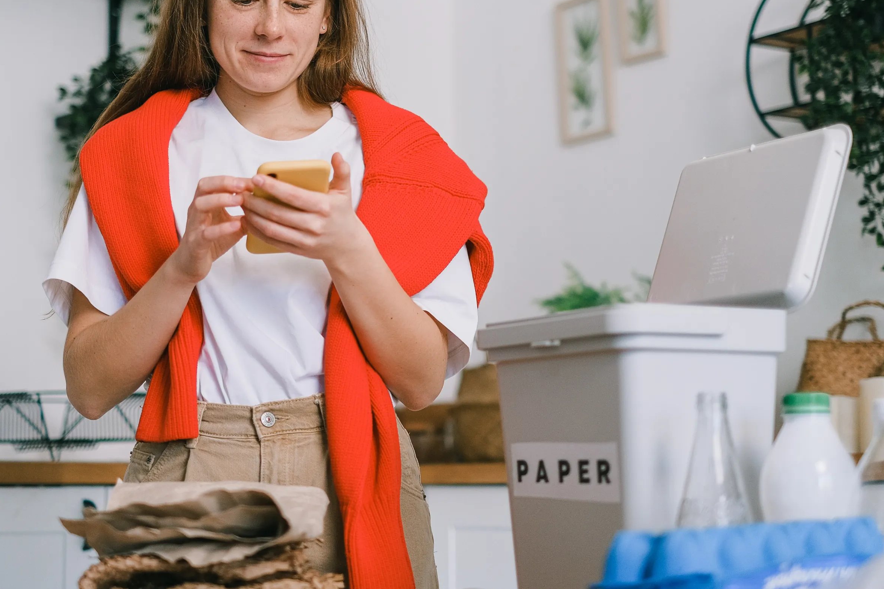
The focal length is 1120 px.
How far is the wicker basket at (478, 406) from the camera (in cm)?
269.3
